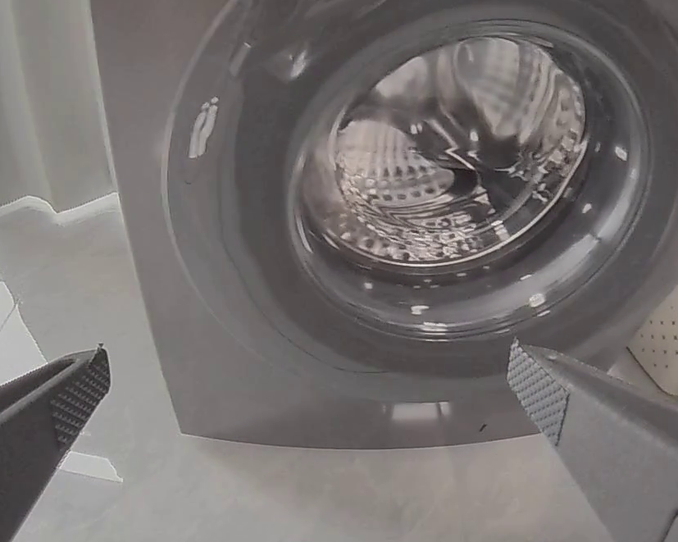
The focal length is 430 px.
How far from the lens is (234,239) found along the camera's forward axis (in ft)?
1.059

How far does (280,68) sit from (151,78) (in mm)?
98

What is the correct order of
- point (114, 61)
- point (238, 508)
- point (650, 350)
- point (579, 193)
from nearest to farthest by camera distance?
1. point (114, 61)
2. point (579, 193)
3. point (238, 508)
4. point (650, 350)

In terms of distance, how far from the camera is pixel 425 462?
663mm

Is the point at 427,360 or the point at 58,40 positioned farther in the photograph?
the point at 58,40

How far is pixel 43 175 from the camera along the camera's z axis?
0.846 metres

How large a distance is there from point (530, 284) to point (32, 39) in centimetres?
94.6

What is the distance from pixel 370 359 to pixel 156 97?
0.342 metres

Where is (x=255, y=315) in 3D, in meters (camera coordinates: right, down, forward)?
(-0.073, 0.041, 0.385)

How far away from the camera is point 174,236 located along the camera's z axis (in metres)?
0.314

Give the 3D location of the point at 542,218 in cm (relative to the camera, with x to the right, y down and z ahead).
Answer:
(22.8, -4.9, 46.1)

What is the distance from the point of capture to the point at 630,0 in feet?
0.769

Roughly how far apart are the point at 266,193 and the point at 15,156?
0.939m

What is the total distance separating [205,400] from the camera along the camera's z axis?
550 mm

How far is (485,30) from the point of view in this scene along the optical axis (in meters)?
0.253

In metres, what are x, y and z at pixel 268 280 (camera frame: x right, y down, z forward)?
(-0.059, 0.009, 0.363)

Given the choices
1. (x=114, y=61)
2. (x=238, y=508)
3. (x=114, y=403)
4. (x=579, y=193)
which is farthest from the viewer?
(x=114, y=403)

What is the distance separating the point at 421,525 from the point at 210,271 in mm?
493

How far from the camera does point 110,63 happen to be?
248mm

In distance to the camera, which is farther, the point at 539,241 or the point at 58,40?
the point at 58,40

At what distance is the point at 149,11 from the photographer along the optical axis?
22.6 cm

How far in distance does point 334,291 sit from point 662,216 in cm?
32.5

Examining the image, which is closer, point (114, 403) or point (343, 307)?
point (343, 307)
